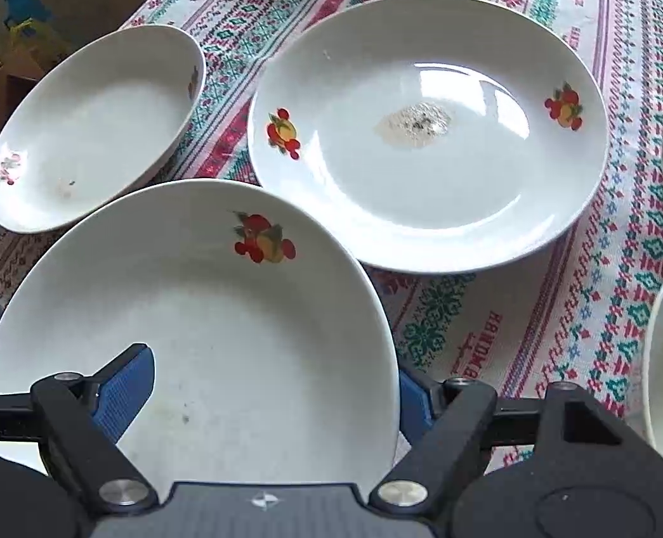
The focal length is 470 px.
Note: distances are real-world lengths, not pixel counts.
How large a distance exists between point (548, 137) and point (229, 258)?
0.560ft

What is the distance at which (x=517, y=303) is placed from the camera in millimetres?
197

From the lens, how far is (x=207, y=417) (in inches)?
6.06

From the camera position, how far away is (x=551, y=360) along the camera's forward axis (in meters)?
0.18

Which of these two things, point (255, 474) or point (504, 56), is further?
point (504, 56)

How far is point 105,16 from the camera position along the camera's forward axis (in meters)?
1.49

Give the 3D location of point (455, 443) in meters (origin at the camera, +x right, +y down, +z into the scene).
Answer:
(0.021, 0.029, 0.073)

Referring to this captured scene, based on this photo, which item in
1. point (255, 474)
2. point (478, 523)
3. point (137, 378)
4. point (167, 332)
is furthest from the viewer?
point (167, 332)

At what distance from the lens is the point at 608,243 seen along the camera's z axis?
0.20m

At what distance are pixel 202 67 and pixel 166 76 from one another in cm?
5.3

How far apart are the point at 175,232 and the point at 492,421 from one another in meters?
0.13

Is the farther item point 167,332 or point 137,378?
point 167,332

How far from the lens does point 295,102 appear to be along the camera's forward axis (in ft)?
0.81

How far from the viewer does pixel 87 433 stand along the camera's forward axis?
67mm

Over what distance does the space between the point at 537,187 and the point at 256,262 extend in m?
0.14

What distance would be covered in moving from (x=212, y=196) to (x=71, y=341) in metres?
0.08

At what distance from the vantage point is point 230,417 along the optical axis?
0.499ft

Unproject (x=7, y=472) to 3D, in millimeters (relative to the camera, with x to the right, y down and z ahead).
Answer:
(-45, 30, 51)

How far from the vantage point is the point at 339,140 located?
0.821ft

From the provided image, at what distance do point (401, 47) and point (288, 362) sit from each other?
0.661 ft

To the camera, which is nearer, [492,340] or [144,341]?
[144,341]

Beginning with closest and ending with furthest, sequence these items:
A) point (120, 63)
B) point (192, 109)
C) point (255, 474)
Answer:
point (255, 474), point (192, 109), point (120, 63)

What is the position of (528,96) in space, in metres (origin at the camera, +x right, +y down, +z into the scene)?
(0.111, -0.092, 0.232)
